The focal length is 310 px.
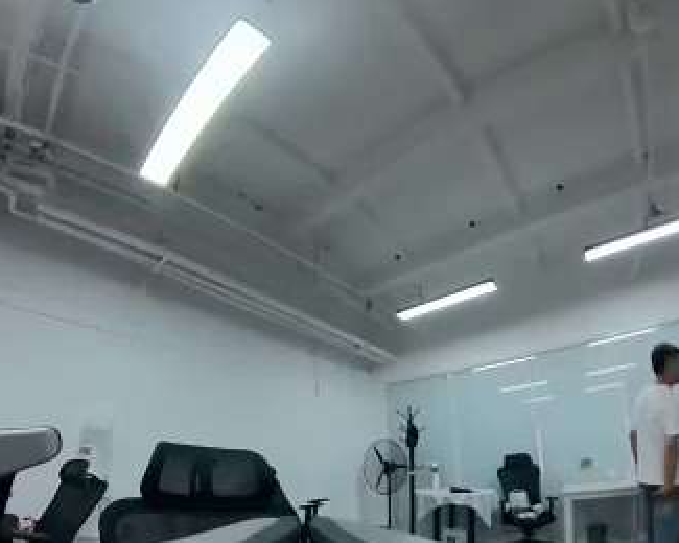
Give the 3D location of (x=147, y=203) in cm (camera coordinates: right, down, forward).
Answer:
(-171.6, -70.2, 266.0)

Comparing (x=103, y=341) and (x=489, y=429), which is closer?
(x=103, y=341)

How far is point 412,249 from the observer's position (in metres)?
4.204

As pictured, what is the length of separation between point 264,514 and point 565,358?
3992 mm

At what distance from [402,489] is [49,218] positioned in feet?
16.422

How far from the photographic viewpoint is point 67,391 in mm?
1856

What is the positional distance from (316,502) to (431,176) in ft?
11.665

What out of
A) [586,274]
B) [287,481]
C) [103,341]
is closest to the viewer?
[103,341]

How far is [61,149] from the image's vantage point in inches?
77.57

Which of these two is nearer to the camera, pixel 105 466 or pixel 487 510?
pixel 105 466

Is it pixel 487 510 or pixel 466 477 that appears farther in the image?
pixel 466 477

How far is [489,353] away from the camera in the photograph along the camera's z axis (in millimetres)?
3969

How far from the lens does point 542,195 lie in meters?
3.315

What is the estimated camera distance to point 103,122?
2.310m

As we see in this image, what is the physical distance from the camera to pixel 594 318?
331.4cm

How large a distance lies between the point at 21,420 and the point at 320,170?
340.4cm

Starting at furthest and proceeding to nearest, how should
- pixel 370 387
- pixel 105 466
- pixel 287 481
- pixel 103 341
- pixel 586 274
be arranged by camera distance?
pixel 370 387, pixel 586 274, pixel 287 481, pixel 103 341, pixel 105 466

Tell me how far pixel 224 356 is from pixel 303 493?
1.891m

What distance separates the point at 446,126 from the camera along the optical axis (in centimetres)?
264.8

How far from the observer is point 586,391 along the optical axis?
9.817ft

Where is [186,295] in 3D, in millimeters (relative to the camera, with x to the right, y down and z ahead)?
(-1596, 196, 3112)

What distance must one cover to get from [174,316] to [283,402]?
62.66 inches

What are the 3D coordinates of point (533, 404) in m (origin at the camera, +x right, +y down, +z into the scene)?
(2.404, 1.457, 3.309)
